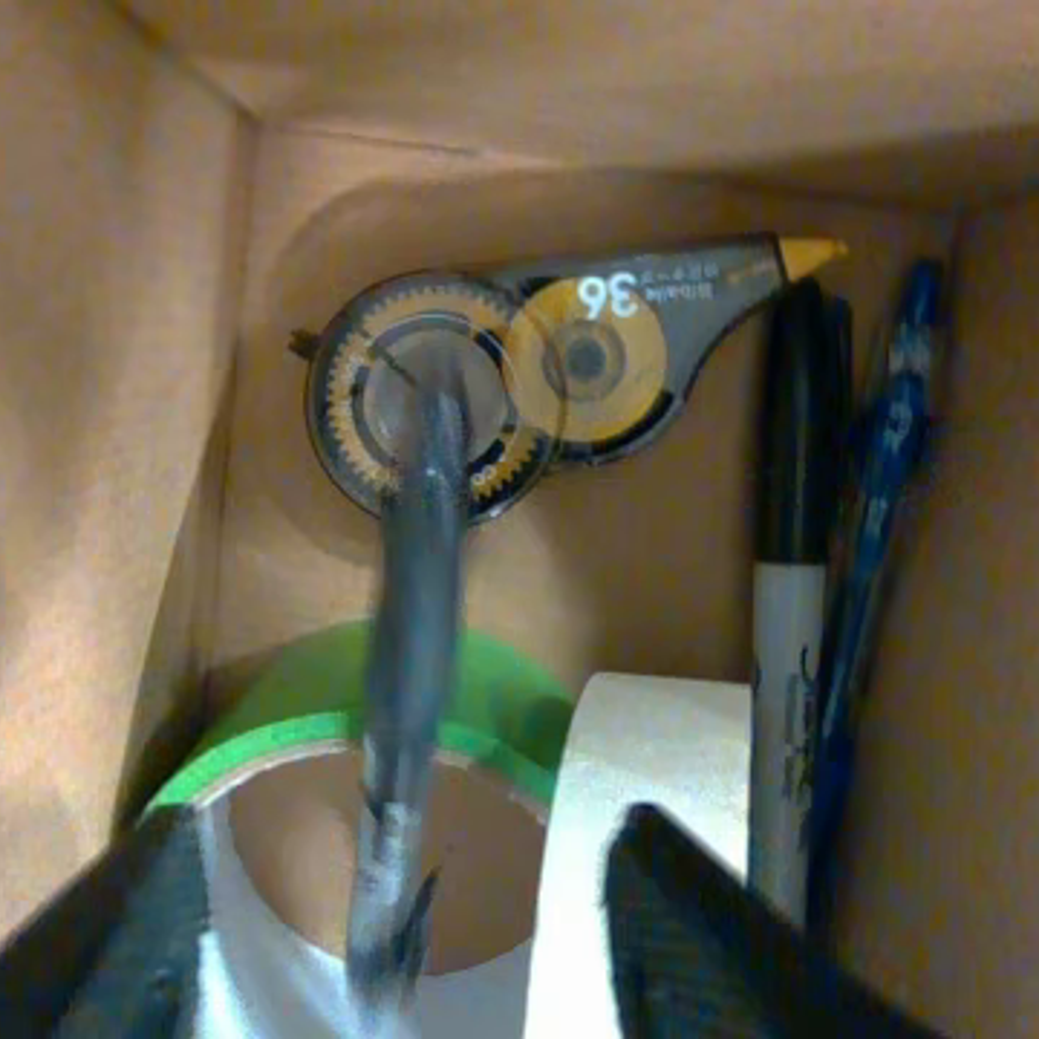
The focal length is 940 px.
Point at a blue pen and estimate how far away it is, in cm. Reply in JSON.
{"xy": [893, 434], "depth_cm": 16.5}
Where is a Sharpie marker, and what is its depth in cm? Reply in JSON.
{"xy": [803, 417], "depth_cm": 17.0}
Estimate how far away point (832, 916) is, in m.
0.182
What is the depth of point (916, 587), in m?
0.166
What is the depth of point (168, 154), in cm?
14.2
